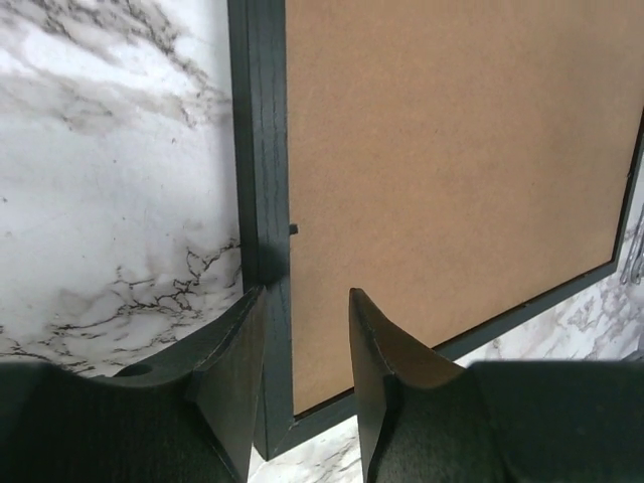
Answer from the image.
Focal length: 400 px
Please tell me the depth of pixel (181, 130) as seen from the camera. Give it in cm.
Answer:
13.8 centimetres
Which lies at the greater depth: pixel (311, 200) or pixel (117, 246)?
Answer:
pixel (311, 200)
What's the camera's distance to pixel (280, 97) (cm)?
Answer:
14.2 centimetres
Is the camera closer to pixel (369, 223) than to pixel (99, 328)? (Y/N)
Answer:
N
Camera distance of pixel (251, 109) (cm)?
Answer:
13.7 centimetres
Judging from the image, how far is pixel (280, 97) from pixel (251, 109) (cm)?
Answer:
1.2 centimetres
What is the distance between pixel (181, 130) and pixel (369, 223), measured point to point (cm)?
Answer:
9.4 centimetres
